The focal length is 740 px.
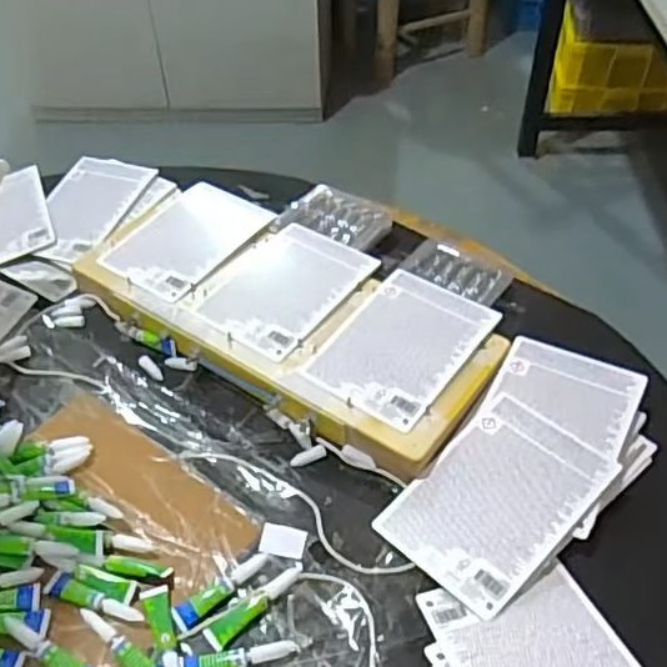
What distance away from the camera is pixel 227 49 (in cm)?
235.5

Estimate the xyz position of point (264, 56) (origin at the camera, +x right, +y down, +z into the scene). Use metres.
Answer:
(-0.220, -0.867, 2.355)

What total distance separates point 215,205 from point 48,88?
203.6 cm

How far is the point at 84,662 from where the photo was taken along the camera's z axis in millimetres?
502

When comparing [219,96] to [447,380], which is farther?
[219,96]

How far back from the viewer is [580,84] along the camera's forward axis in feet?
7.96

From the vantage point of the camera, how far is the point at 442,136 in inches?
95.37

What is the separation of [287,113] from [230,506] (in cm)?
209.8

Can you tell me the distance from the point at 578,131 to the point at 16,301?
7.008 ft

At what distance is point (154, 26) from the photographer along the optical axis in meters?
2.35

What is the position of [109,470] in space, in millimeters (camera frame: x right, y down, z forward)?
(-192, 117, 623)

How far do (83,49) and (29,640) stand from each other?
7.582ft

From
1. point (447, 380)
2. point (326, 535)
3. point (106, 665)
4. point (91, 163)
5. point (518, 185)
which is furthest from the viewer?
point (518, 185)

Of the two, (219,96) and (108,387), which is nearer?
(108,387)

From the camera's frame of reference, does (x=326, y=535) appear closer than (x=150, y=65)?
Yes

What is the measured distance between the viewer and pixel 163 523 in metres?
0.59

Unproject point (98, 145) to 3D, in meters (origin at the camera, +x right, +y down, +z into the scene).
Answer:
(-0.850, -0.678, 2.655)

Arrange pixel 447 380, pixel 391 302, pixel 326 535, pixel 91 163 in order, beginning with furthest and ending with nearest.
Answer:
pixel 91 163, pixel 391 302, pixel 447 380, pixel 326 535

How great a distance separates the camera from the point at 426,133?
2439 millimetres

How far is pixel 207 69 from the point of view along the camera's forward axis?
241.7 centimetres

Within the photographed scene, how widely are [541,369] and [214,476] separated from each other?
302 millimetres

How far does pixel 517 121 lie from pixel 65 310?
200.4cm

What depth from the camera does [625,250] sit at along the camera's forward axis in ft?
6.76
